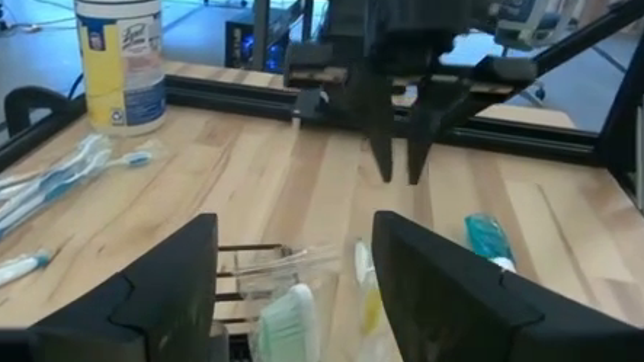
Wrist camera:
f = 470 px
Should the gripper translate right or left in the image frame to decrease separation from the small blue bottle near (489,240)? Right.
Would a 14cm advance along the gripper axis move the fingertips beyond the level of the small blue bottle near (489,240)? No.
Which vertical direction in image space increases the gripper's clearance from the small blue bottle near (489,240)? Up.
